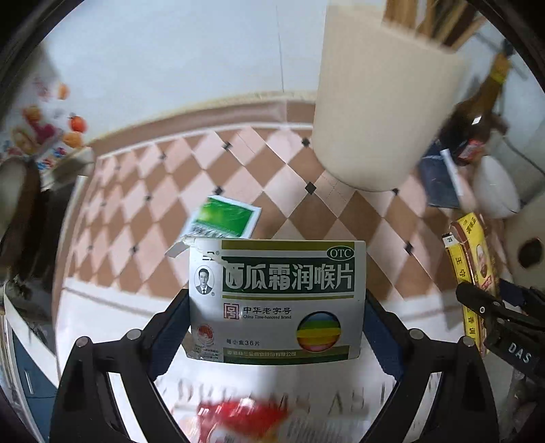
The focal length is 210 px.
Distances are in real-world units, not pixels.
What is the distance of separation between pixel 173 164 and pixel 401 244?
0.39 metres

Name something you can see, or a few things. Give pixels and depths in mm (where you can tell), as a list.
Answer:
- green sachet (223, 218): 276 mm
- checkered tablecloth (153, 211): 295 mm
- red wrapper (238, 423)

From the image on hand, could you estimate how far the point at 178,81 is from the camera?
0.28 m

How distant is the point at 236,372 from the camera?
19.5 centimetres

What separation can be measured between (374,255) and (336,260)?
6.65 inches

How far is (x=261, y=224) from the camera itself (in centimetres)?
27.0

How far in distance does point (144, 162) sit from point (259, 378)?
0.42 meters

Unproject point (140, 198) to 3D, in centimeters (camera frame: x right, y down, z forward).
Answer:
(-23.4, -5.5, 30.9)

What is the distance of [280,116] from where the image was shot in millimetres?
346

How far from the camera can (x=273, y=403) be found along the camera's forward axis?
176 millimetres

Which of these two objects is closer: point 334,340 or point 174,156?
point 334,340

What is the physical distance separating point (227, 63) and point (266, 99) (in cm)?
10.4

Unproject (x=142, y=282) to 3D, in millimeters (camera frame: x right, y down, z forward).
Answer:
(-187, 76, 247)

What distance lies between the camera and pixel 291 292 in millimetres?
101

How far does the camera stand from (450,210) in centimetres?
25.6

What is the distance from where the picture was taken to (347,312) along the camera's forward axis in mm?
99

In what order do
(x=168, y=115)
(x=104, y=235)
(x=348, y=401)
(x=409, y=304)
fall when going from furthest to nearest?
(x=168, y=115), (x=104, y=235), (x=409, y=304), (x=348, y=401)

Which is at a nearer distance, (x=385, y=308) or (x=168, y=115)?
(x=385, y=308)
